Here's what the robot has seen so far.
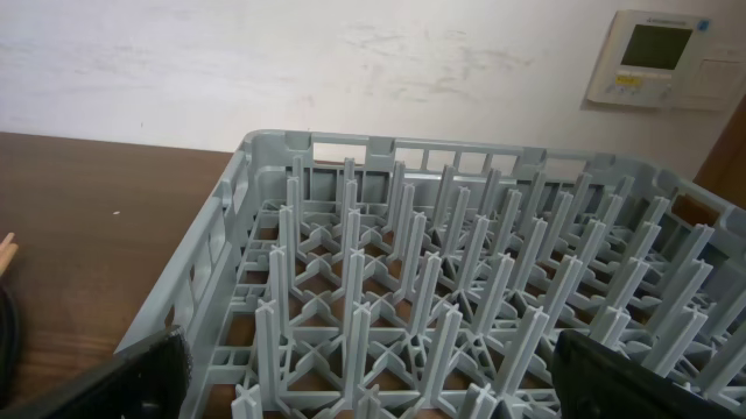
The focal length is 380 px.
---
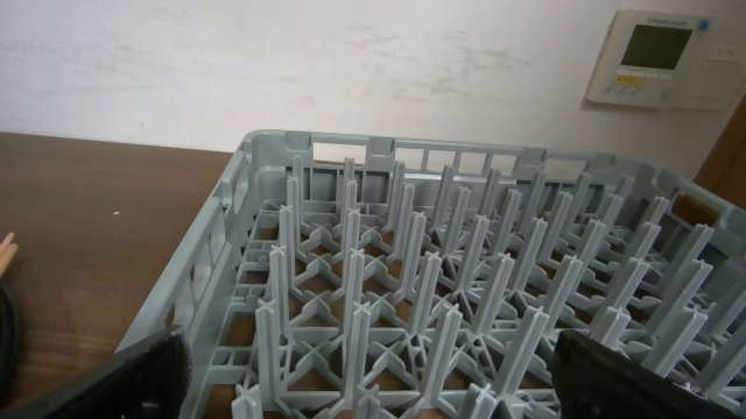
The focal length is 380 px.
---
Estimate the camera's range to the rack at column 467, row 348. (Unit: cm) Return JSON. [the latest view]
{"estimate_cm": 29.6}
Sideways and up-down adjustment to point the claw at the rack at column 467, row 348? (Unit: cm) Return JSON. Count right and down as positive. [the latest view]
{"right_cm": 7.6, "down_cm": 15.2}
